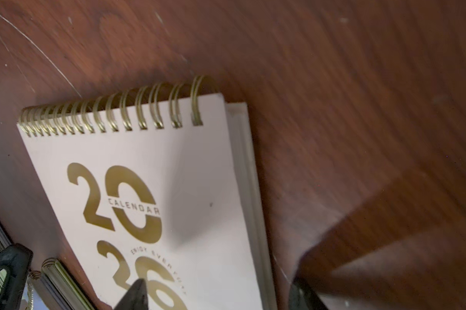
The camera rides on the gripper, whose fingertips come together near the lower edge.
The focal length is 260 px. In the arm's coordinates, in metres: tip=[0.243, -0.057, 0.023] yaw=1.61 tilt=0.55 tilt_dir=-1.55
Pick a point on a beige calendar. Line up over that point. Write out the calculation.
Beige calendar: pixel (143, 158)
Spot straight below the gripper: (232, 281)
Error right in the picture ≈ -0.039 m
Error up in the picture ≈ 0.040 m
Picture right, in the arm's axes = (cos(yaw), sin(yaw)) = (cos(1.61), sin(1.61)) = (-0.039, 0.999)
Picture up, in the arm's axes = (-sin(yaw), cos(yaw)) = (-0.999, -0.039)
Move = error right · picture right + error up · picture up = -0.039 · (-0.039, 0.999) + 0.040 · (-0.999, -0.039) = (-0.038, -0.041) m
New position = tip + move = (0.243, -0.057) + (-0.038, -0.041) = (0.205, -0.098) m
Distance to move = √((-0.038)² + (-0.041)²) = 0.056 m
Already lined up (within 0.02 m)? 0.056 ≥ 0.02, so no
